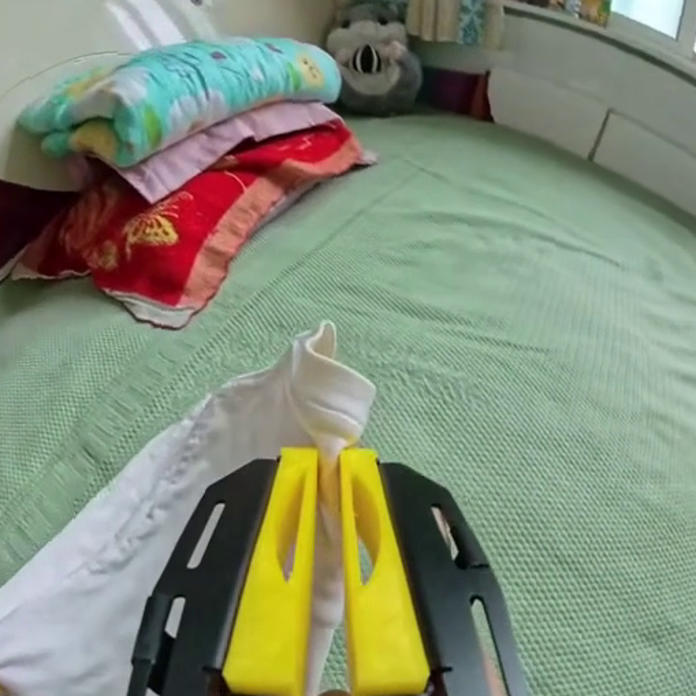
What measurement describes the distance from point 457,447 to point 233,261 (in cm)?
42.7

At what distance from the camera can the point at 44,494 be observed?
32.2 cm

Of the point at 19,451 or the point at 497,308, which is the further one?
the point at 497,308

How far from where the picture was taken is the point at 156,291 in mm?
515

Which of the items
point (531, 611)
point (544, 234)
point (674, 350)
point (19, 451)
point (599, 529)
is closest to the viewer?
point (531, 611)

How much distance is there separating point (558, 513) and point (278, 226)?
587 mm

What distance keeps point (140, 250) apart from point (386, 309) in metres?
0.361

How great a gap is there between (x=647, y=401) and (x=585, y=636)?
0.313 metres

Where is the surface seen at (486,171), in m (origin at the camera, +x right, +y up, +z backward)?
(0.316, 0.429, -0.857)

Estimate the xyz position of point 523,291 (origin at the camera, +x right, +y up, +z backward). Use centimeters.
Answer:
(25.0, 9.2, -53.5)

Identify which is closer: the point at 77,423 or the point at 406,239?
the point at 77,423

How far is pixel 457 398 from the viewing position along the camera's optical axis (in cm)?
39.5

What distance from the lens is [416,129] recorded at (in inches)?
41.22

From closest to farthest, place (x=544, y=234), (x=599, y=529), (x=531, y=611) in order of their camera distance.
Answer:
(x=531, y=611) < (x=599, y=529) < (x=544, y=234)

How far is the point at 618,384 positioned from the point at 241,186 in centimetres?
61.2

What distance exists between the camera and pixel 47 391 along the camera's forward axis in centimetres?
41.5

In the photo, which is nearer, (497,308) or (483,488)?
(483,488)

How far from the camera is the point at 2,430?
37.3cm

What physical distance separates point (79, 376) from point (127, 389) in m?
0.088

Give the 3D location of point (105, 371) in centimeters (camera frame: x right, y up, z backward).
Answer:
(-30.6, -1.3, -43.6)

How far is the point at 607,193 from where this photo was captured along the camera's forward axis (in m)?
0.902

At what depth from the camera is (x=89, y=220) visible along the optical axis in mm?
567

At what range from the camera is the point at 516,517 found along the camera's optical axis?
0.305 meters
